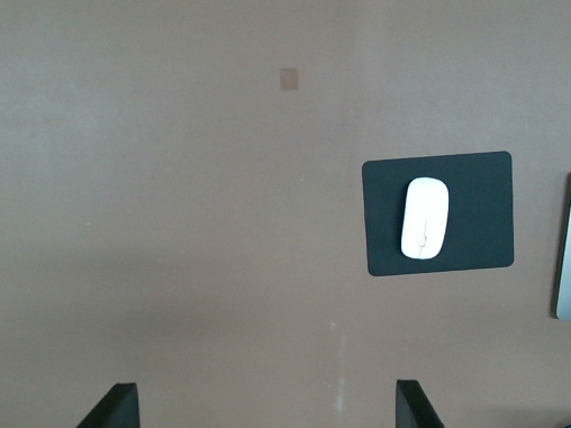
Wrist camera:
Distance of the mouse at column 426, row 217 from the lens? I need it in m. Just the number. 0.585
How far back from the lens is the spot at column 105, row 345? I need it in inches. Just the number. 25.2
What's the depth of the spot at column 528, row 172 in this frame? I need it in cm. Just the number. 59.4
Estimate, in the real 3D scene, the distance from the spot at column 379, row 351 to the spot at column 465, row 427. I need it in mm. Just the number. 177
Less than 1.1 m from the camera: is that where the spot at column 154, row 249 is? yes
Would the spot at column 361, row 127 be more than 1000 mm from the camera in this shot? no
